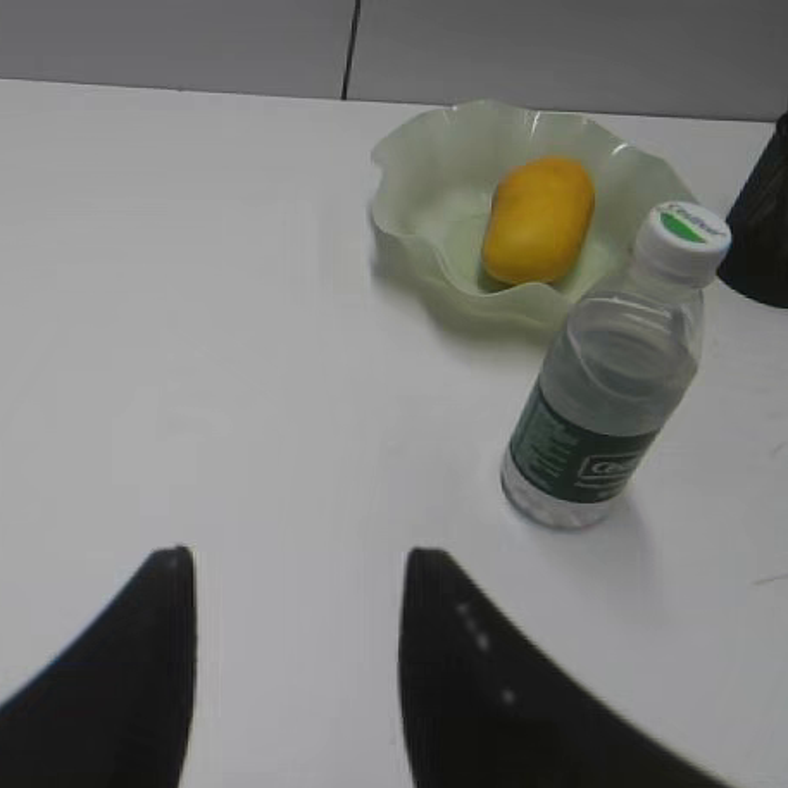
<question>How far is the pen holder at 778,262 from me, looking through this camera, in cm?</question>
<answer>about 54.5 cm</answer>
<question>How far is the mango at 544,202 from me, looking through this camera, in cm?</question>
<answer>about 53.3 cm</answer>
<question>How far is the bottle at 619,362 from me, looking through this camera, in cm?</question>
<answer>about 34.9 cm</answer>
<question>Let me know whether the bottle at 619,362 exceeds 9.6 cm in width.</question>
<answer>no</answer>
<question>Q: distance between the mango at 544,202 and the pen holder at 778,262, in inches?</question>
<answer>about 6.2 in</answer>
